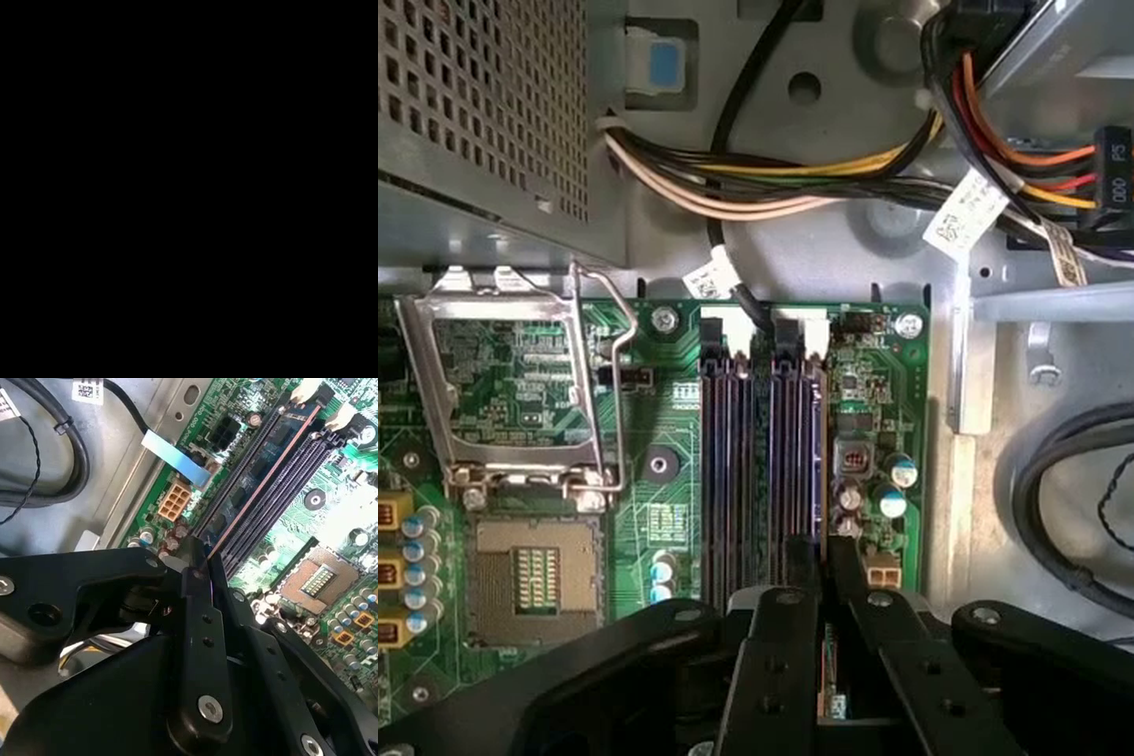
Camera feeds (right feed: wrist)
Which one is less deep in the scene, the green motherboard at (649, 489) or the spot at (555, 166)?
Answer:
spot at (555, 166)
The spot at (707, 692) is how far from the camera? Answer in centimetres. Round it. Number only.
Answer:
11
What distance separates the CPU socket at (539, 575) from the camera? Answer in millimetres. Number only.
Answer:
193
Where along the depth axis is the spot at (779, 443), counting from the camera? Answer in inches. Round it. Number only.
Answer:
7
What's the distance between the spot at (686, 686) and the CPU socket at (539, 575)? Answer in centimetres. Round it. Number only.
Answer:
11
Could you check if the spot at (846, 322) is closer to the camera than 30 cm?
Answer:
yes
